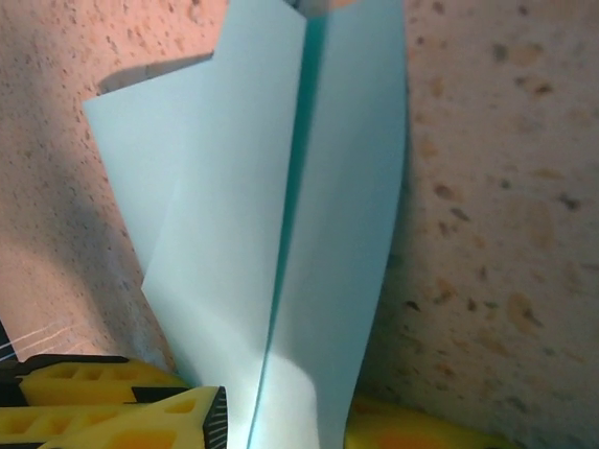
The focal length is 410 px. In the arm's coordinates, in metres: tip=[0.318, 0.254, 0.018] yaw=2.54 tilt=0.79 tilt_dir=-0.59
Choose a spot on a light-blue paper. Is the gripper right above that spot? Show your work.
Light-blue paper: pixel (254, 161)
Where the gripper would land: (293, 389)
Offset right in the image ≈ -0.012 m
Offset up in the image ≈ 0.053 m
Image right, in the arm's axes = (cos(yaw), sin(yaw)) = (cos(2.54), sin(2.54)) = (-0.824, 0.566)
Image up, in the arm's axes = (-sin(yaw), cos(yaw)) = (-0.566, -0.824)
Move = offset right × image right + offset up × image up = -0.012 × (-0.824, 0.566) + 0.053 × (-0.566, -0.824) = (-0.020, -0.050) m
New position = tip + move = (0.318, 0.254) + (-0.020, -0.050) = (0.298, 0.204) m
Distance to move = √((-0.020)² + (-0.050)²) = 0.054 m
Lined up (within 0.02 m)? 0.054 ≥ 0.02, so no
